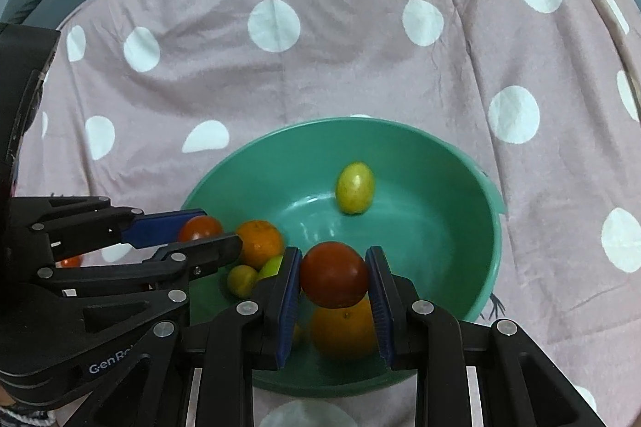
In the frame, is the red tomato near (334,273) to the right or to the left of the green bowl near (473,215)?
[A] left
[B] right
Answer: A
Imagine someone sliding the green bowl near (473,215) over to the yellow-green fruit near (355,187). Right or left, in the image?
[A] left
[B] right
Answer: A
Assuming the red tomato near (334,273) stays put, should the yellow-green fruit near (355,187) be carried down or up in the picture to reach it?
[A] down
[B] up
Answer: A
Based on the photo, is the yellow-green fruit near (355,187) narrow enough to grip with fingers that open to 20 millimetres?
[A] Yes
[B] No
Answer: B
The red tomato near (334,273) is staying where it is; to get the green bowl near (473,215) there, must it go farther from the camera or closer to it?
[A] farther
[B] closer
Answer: B
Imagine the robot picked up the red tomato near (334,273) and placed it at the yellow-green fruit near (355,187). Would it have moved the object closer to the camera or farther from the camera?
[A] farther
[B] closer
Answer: A
